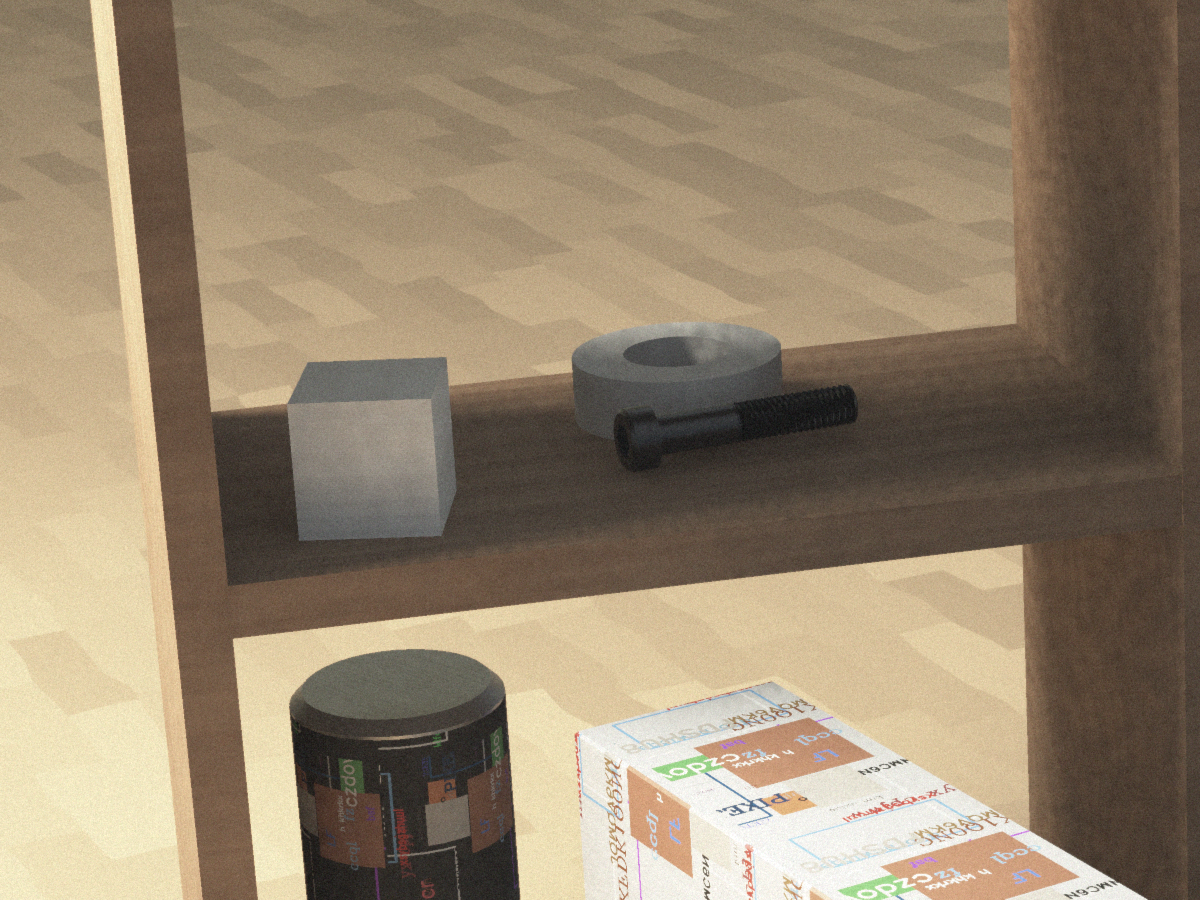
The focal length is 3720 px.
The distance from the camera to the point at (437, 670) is 114.4 centimeters.
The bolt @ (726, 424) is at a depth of 107.0 centimeters.
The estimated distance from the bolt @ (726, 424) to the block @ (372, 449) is 11.1 centimeters.
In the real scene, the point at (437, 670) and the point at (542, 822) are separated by 23.9 centimeters, point to point.
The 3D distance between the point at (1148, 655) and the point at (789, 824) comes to 20.7 centimeters.
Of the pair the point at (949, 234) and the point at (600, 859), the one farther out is the point at (949, 234).
